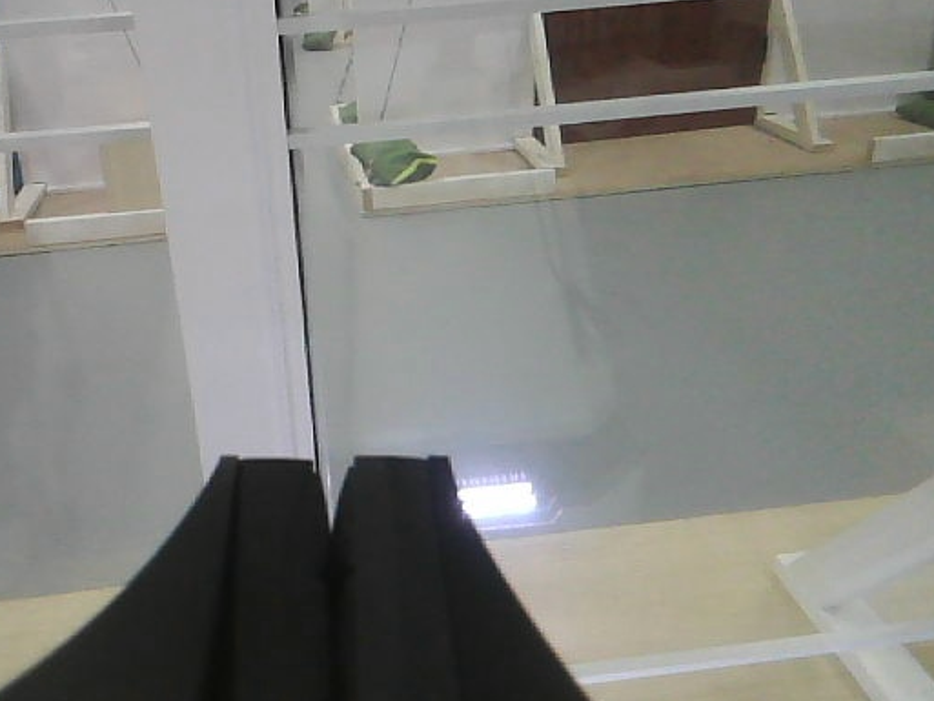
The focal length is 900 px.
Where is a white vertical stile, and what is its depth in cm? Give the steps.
Pixel: (223, 204)
Edge pixels: (160, 184), (286, 164)
Span in the image = √((286 − 160)² + (184 − 164)²) = 128 px
Actual span ≈ 7.7 cm
Distance = focal length × actual span ÷ span in the image = 900 × 7.7 ÷ 128 = 54.1 cm
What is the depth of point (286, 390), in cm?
59.2
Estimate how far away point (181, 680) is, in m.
0.08
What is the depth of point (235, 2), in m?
0.48
